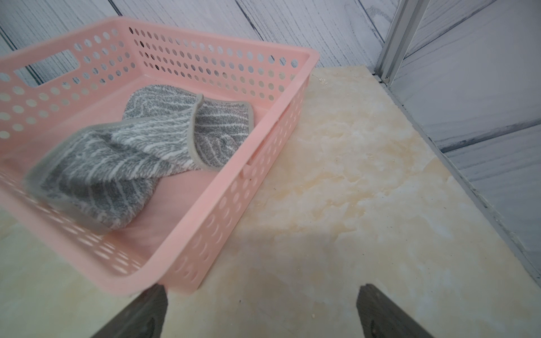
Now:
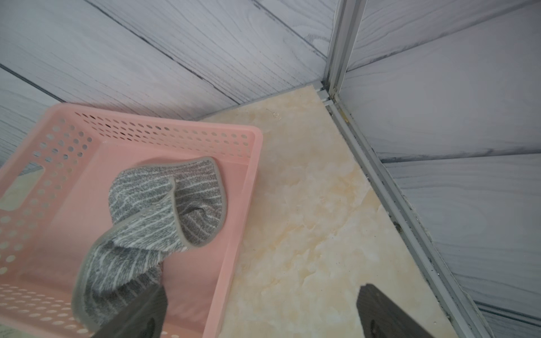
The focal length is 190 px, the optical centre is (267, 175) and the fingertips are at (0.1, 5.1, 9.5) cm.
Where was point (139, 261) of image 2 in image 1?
[130, 161]
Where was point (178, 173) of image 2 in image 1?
[208, 101]
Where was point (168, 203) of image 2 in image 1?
[187, 114]
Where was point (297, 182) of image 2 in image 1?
[339, 135]
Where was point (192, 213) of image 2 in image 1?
[210, 136]
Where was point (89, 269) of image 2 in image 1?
[71, 148]
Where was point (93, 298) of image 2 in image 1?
[59, 184]
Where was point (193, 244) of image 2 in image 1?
[202, 161]
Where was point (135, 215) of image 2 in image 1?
[147, 118]
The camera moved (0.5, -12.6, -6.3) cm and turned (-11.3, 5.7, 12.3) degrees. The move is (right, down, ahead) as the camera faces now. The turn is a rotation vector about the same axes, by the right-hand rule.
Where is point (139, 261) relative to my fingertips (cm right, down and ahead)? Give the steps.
In image 1: (130, 161)
Lens distortion: small
With the camera's turn undone = (130, 161) rotated by (11.3, -5.7, -12.3) degrees = (92, 155)
Parallax in y = 155 - 261 = -106 px
Pixels from centre = 155 - 175 = -20 px
Depth = (focal length * move down - pixels from centre * move ahead) / parallax = (190 * (-12.6) - (-20) * (-6.3)) / (-106) = (-2394 - 126) / (-106) = -2520 / (-106) = 23.8 cm
Right of the camera ≈ -16.1 cm
Down from the camera ≈ 10.1 cm
Offset = (right, down, depth) - fingertips = (-16.1, 10.1, 23.8) - (0.1, 5.1, 9.5) = (-16.2, 5.0, 14.3) cm
Between the fingers? no
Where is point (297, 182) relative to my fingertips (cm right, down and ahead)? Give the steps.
In image 1: (339, 135)
Lens distortion: small
With the camera's turn undone = (339, 135) rotated by (11.3, -5.7, -12.3) degrees = (308, 82)
Parallax in y = 82 - 182 = -100 px
Pixels from centre = 82 - 175 = -93 px
Depth = (focal length * move down - pixels from centre * move ahead) / parallax = (190 * (-12.6) - (-93) * (-6.3)) / (-100) = (-2394 - 585.9) / (-100) = -2979.9 / (-100) = 29.8 cm
Right of the camera = (x - centre x) * depth / focal length = (297 - 267) * 29.8 / 190 = 4.7 cm
Down from the camera = (y - centre y) * depth / focal length = (182 - 175) * 29.8 / 190 = 1.1 cm
Offset = (right, down, depth) - fingertips = (4.7, 1.1, 29.8) - (0.1, 5.1, 9.5) = (4.6, -4.0, 20.3) cm
Between the fingers? no
